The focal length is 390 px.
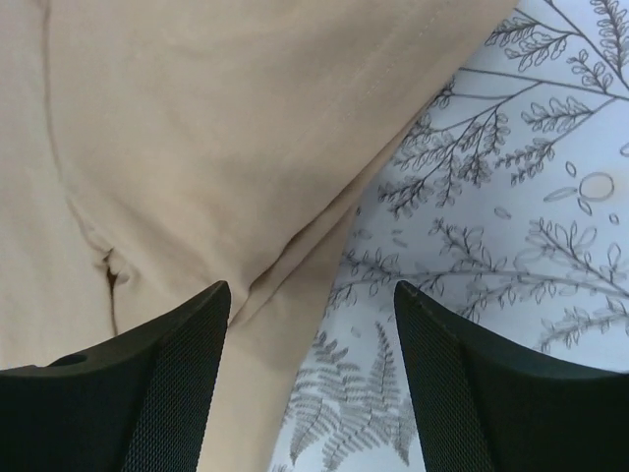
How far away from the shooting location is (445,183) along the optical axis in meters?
0.135

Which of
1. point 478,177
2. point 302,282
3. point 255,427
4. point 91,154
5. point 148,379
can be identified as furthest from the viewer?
point 255,427

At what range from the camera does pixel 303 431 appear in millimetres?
204

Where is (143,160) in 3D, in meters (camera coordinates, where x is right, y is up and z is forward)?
(-0.081, 0.038, 0.182)

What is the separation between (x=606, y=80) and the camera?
0.110 meters

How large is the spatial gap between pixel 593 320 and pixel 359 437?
118 millimetres

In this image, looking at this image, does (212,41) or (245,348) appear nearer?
(212,41)

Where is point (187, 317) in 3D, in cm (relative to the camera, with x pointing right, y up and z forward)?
(-3.5, -2.1, 10.5)

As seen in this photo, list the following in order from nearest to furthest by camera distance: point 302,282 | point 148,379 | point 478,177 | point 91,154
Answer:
point 148,379 → point 478,177 → point 302,282 → point 91,154

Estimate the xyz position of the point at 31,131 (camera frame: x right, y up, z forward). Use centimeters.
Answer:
(-15.1, 5.8, 20.4)

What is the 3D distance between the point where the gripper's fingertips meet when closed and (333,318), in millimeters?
30

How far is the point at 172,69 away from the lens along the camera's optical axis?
160mm

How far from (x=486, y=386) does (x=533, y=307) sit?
0.084m

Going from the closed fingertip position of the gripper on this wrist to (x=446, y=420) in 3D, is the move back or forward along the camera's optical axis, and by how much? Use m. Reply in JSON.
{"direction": "back", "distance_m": 0.058}

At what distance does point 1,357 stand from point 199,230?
0.247 meters

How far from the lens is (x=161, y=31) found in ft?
0.512

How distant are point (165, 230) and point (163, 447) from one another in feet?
0.409

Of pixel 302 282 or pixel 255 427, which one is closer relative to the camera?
pixel 302 282

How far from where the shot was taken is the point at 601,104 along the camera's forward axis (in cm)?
11.2

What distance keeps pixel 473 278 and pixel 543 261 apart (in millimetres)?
24

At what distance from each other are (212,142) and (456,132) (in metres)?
0.098

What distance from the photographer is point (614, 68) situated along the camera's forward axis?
10.8 cm

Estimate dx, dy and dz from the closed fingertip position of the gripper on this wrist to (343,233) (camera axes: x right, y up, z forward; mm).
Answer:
(13, 22, 7)

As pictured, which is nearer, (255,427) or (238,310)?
(238,310)

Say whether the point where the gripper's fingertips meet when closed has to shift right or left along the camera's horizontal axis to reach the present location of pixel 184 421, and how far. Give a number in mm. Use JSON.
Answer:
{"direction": "left", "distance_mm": 32}

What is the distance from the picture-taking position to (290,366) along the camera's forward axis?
0.192m

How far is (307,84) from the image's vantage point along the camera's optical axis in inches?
5.57
